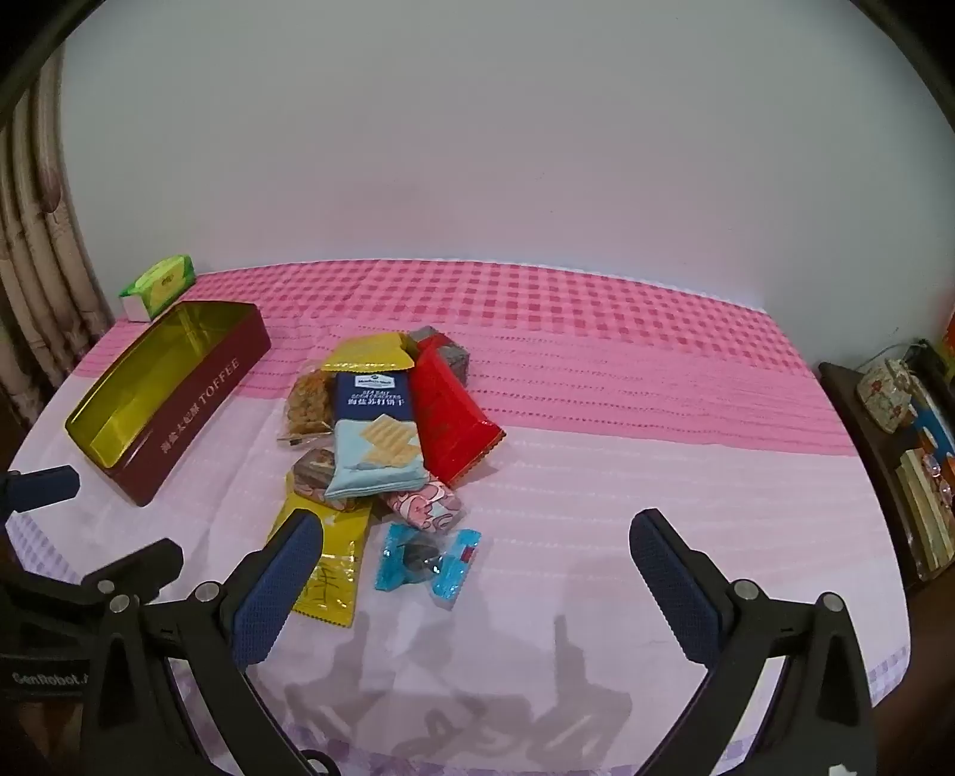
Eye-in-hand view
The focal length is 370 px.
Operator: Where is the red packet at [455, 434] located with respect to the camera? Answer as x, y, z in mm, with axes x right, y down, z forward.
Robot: -13, 19, 239
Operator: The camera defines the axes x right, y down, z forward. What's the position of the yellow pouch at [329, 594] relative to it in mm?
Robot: -84, 109, 182
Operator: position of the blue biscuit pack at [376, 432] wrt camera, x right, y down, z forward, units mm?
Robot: -62, 17, 224
